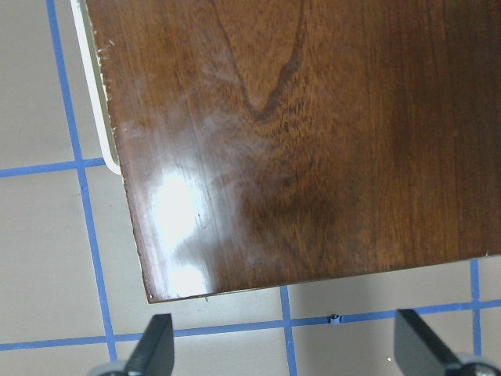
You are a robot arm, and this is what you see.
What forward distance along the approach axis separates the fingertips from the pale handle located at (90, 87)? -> That'd be 148 millimetres.
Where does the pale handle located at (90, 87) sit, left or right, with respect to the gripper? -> It's left for the pale handle located at (90, 87).
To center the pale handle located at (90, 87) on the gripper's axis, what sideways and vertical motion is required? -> It's 145 millimetres left and 124 millimetres up.
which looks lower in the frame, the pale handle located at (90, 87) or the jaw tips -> In the frame, the jaw tips appear lower than the pale handle located at (90, 87).
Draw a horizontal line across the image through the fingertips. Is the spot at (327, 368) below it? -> Yes.
